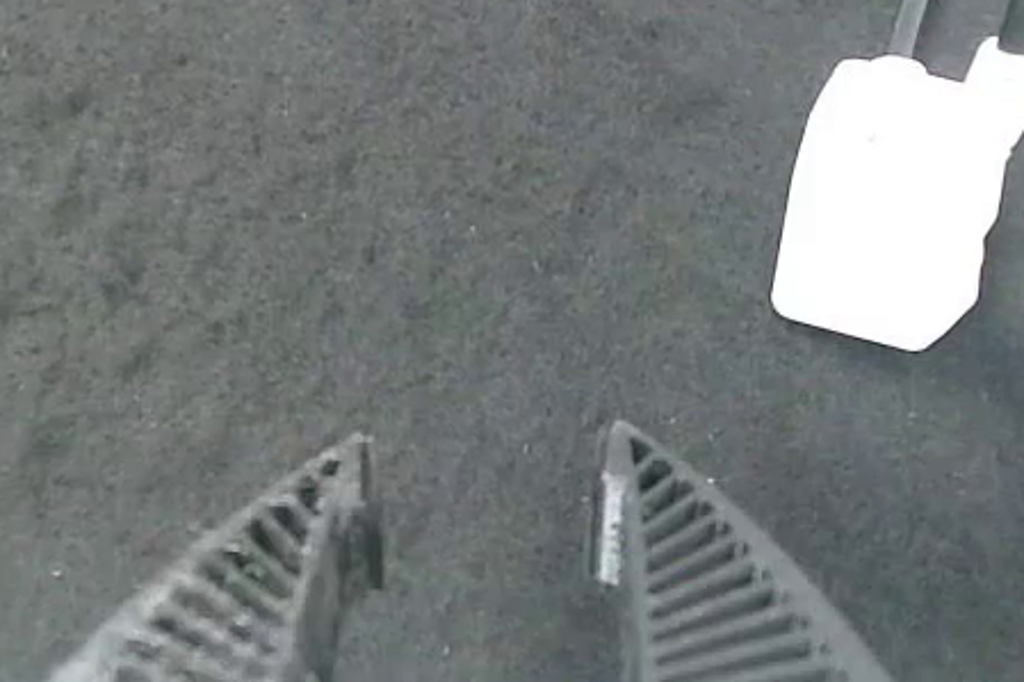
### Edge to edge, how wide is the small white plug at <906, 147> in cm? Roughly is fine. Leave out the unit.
3

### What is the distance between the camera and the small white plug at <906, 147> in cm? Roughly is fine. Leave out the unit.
17

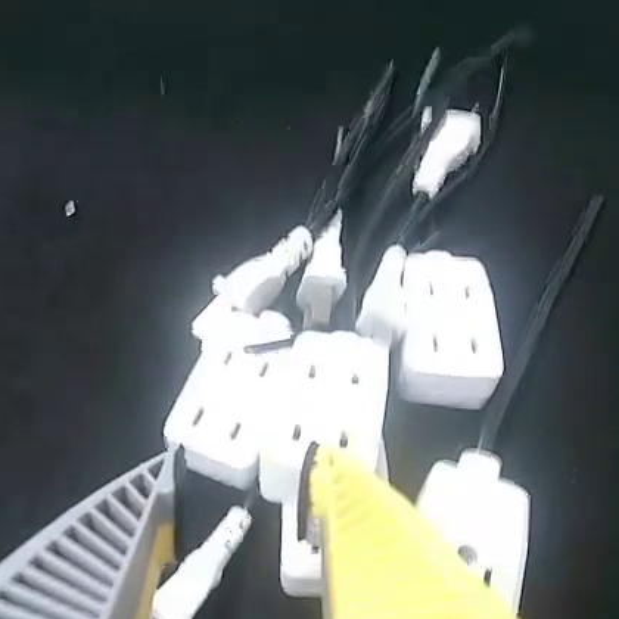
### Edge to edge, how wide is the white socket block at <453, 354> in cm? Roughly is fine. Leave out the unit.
3

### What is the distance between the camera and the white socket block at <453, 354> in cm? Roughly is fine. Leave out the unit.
21

